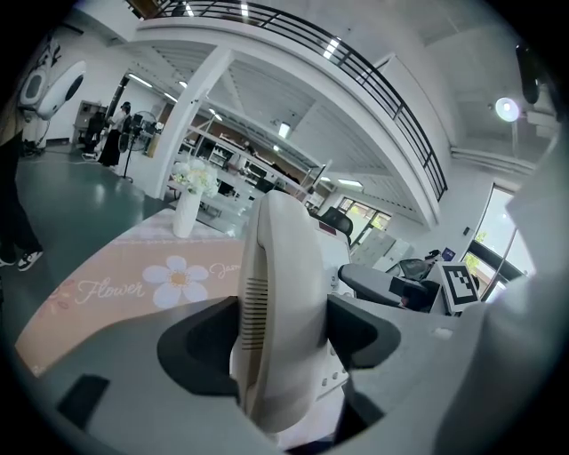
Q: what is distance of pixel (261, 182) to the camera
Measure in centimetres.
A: About 239.2 cm.
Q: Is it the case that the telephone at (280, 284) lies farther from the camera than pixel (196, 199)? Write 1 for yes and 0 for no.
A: 0
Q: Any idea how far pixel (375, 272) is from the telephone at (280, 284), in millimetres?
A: About 111 mm.
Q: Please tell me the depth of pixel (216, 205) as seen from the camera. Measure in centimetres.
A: About 187.3 cm.
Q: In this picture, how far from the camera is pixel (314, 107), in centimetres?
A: About 174.2 cm.
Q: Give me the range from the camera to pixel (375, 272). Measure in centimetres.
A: About 12.2 cm.
